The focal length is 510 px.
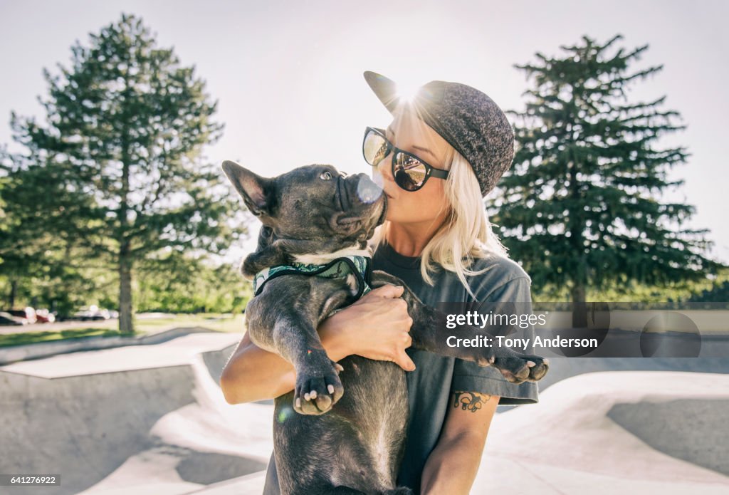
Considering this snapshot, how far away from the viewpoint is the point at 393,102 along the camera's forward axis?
320cm

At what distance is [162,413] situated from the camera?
10055mm

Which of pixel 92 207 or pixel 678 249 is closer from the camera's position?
pixel 678 249

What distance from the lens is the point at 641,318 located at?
1694cm

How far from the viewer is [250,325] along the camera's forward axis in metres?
2.51

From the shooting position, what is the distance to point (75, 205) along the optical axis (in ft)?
84.9

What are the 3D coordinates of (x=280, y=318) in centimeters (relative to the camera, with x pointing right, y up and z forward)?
(-37, -32, 227)

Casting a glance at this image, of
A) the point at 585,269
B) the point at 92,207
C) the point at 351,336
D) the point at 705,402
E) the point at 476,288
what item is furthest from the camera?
the point at 92,207

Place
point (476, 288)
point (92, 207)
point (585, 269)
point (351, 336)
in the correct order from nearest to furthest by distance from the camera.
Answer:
point (351, 336)
point (476, 288)
point (585, 269)
point (92, 207)

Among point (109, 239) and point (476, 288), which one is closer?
point (476, 288)

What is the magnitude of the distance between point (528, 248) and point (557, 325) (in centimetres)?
1567

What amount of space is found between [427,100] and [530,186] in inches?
868

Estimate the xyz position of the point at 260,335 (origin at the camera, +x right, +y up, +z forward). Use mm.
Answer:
(-503, -425, 2441)

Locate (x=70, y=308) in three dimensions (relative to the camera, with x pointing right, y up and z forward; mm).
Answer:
(-24003, -4934, 41312)

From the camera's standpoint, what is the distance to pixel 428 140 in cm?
292

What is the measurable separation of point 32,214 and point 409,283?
2879 centimetres

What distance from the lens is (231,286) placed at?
29.0m

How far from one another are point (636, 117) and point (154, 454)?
77.2ft

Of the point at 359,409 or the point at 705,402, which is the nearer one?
the point at 359,409

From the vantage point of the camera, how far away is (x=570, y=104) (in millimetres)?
23438

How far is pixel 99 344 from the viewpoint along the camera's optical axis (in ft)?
59.8

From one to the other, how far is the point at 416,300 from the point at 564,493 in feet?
15.3

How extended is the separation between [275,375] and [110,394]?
29.5ft
